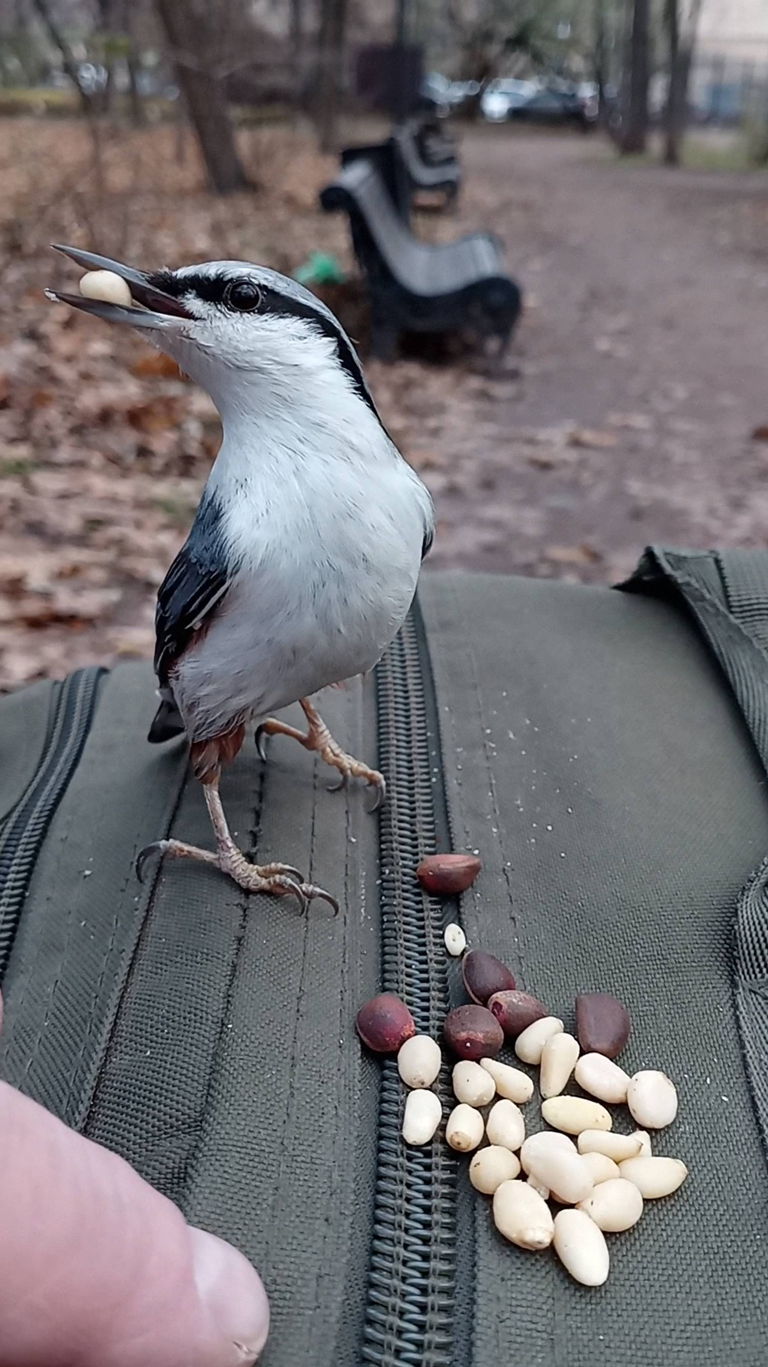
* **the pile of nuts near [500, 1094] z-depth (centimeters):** 28
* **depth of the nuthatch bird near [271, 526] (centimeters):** 28
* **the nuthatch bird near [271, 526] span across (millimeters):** 42
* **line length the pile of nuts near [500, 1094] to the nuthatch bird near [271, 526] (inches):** 4
